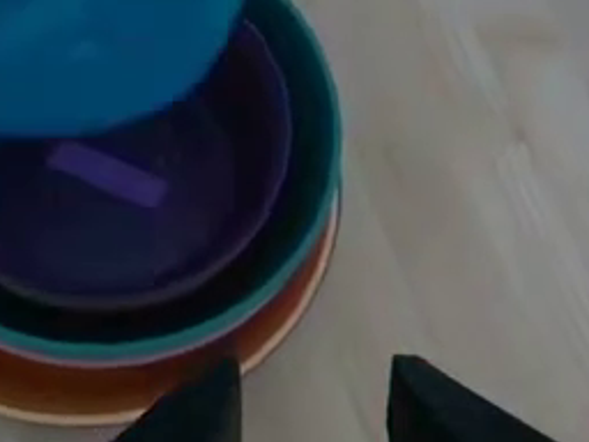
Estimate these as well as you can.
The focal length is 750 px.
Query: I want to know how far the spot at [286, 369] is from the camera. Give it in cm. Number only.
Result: 31.4
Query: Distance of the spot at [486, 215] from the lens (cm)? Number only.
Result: 36.0
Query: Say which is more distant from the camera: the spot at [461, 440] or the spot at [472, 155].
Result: spot at [472, 155]
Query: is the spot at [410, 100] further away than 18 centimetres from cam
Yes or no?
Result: yes
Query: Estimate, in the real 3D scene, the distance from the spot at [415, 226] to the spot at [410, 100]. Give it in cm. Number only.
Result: 6.5
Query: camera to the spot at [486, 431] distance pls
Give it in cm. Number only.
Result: 7.9
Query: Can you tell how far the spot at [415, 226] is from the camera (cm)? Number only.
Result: 34.9
